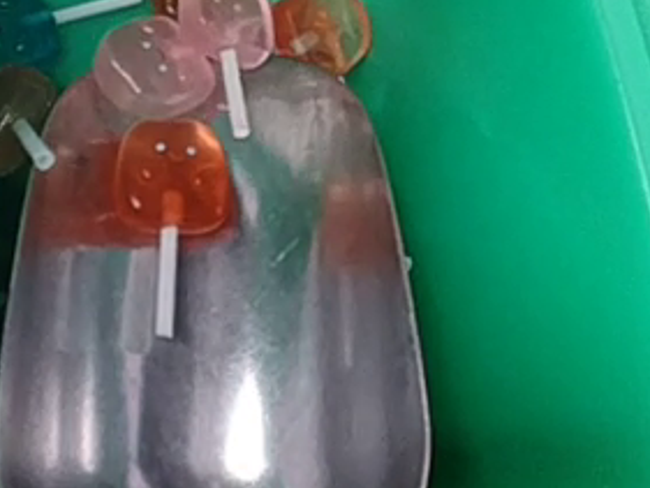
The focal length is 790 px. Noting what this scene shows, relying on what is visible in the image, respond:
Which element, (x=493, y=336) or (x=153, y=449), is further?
(x=493, y=336)

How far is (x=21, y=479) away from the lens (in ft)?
0.307

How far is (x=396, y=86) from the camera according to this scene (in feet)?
0.534

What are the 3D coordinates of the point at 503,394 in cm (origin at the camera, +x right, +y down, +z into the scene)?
(3.1, 2.6, 13.5)

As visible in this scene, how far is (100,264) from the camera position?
11.2 cm

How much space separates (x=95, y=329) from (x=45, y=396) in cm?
1.2

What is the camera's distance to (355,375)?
11.1 cm

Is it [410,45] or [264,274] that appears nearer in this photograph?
[264,274]

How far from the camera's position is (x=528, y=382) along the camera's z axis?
128 mm

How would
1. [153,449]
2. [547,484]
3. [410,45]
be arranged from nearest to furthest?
1. [153,449]
2. [547,484]
3. [410,45]

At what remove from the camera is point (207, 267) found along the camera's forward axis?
11.6 centimetres

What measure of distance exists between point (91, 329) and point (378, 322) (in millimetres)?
41

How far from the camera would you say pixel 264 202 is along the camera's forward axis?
0.403 feet

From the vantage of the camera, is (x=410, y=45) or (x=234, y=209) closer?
(x=234, y=209)

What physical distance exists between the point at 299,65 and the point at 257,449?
6.9cm

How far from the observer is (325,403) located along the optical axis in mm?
109

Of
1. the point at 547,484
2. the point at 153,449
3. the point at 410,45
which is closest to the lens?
the point at 153,449

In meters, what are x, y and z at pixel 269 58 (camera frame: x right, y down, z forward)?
(-0.010, -0.033, 0.140)

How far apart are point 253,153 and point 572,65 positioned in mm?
53

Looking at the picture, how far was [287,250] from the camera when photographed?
4.72 inches

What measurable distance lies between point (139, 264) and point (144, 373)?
0.054ft

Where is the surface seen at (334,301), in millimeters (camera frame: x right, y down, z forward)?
(1, 8, 117)
